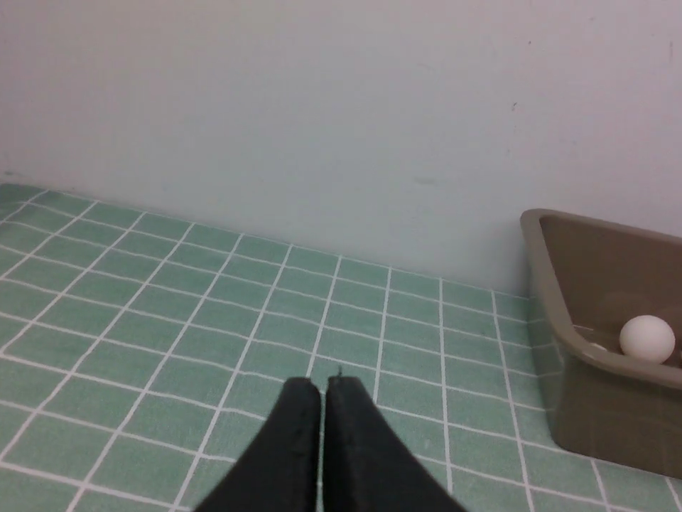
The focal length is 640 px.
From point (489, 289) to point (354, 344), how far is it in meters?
0.187

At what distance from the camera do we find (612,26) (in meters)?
0.510

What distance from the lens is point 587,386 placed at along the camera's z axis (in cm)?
39.4

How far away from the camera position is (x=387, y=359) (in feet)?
1.578

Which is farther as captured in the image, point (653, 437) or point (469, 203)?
point (469, 203)

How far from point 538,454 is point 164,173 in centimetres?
40.2

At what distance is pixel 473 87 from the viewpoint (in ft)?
1.771

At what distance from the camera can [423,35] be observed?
0.524 meters

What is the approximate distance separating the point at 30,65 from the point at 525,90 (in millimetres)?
431

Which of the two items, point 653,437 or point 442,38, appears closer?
point 653,437

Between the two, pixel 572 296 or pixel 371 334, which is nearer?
pixel 371 334

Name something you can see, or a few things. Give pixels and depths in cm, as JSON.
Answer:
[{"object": "box", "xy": [636, 426], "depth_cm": 40.1}]

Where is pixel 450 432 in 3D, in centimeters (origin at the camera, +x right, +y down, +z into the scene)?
(7.1, 11.6, 42.3)

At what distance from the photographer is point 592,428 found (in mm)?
411

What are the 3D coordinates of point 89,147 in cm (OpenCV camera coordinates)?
(-23.7, -10.2, 59.6)

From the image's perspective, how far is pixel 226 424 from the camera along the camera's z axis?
1.269ft

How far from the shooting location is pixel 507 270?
61.2cm
